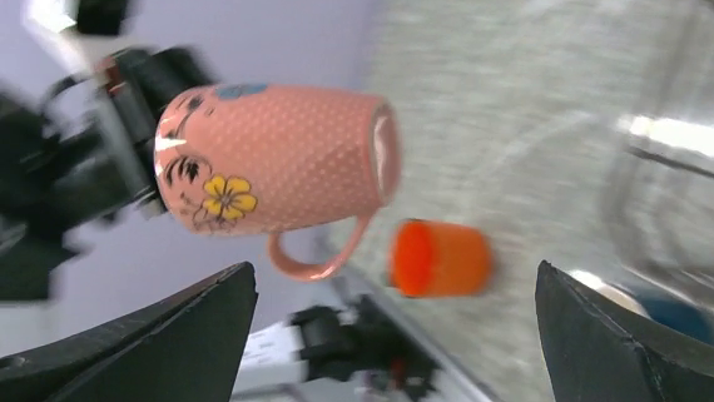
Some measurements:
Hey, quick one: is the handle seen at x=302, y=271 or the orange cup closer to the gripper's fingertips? the handle
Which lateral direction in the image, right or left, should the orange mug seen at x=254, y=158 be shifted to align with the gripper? right
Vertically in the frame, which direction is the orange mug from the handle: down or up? up
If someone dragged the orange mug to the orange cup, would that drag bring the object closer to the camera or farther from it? farther
